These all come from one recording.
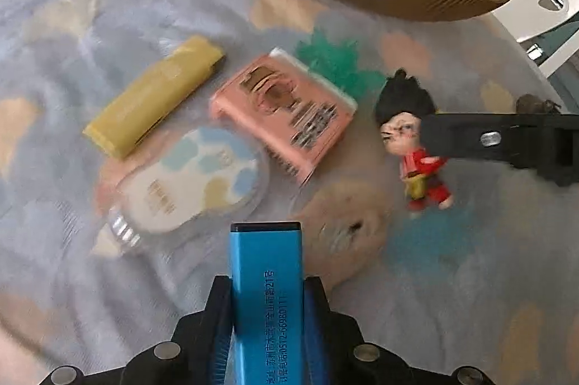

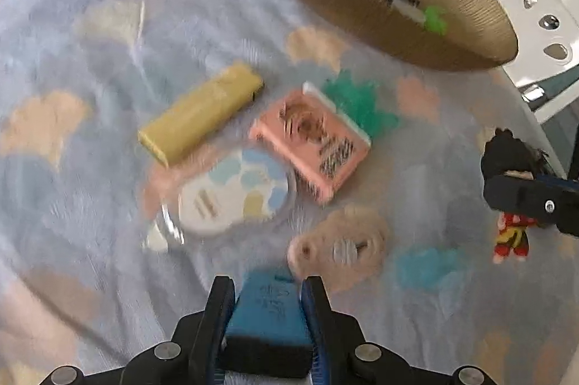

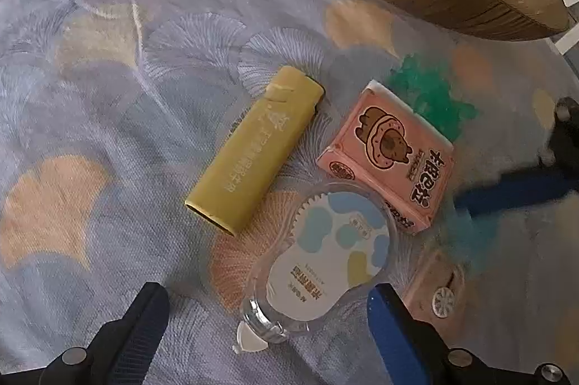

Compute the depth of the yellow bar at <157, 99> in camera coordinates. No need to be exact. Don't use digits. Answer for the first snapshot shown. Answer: One hundred forty-seven millimetres.
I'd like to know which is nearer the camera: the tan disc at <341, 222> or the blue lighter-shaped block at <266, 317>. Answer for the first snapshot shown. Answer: The blue lighter-shaped block.
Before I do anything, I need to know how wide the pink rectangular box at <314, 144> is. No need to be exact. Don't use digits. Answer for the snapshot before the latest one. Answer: Fifty-seven millimetres.
